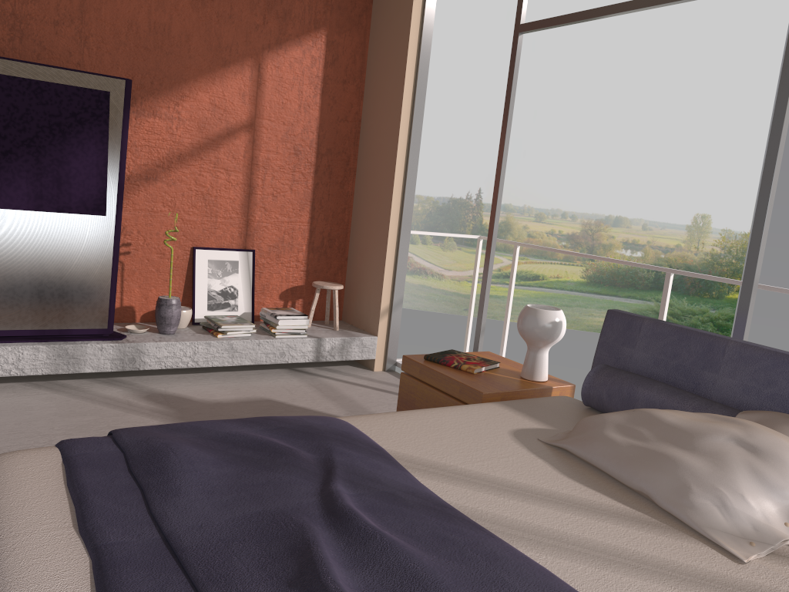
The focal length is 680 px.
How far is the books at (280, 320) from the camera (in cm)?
493.9
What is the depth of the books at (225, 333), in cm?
475.2
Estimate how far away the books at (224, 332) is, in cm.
476.2
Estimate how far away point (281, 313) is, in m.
4.93
